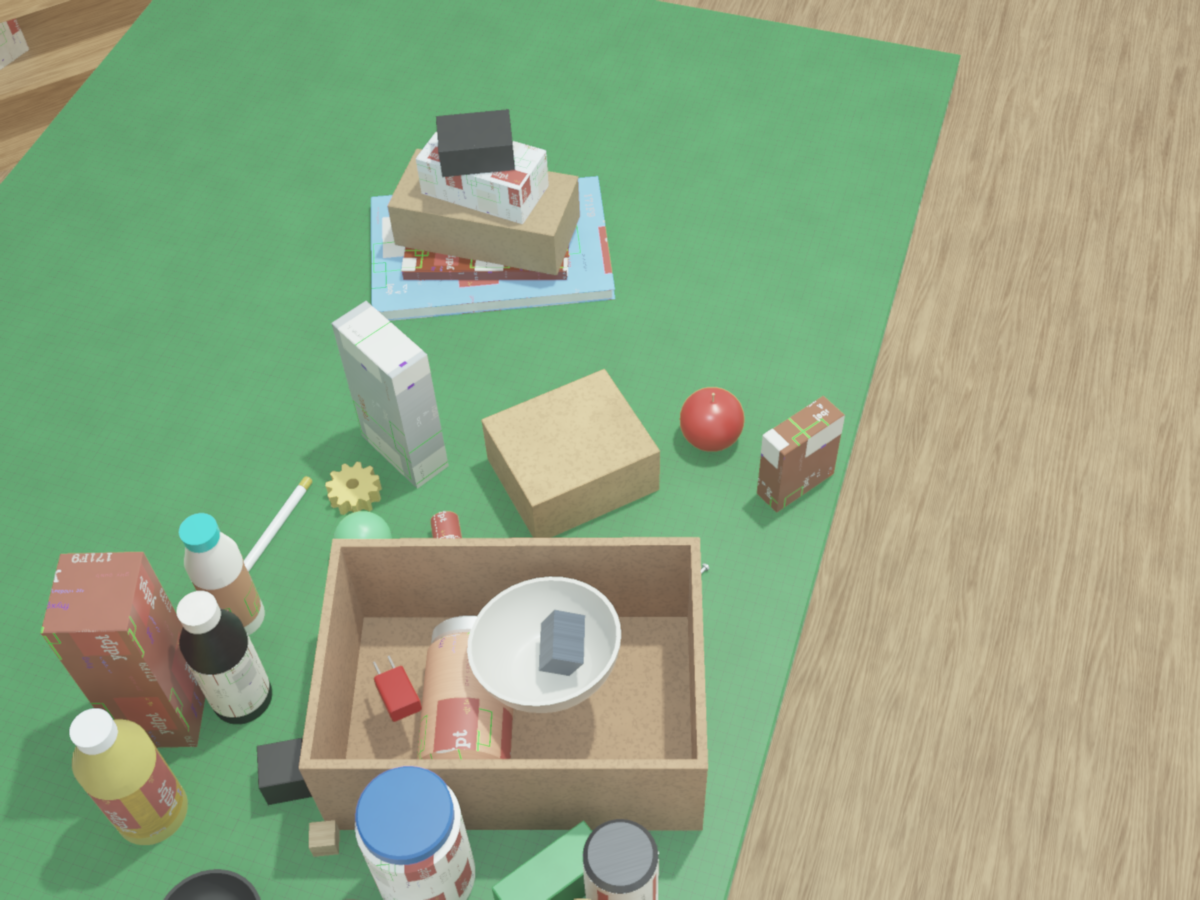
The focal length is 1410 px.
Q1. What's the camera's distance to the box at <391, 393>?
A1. 1.22 metres

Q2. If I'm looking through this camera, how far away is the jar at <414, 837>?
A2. 0.98 metres

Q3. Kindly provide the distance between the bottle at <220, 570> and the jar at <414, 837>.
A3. 0.30 metres

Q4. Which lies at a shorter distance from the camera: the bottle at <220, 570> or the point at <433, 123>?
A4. the bottle at <220, 570>

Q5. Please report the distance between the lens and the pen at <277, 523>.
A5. 1.30 metres

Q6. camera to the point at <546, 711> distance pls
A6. 1.08 metres

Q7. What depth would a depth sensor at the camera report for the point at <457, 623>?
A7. 1.15 metres

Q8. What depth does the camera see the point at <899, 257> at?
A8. 1.49 metres

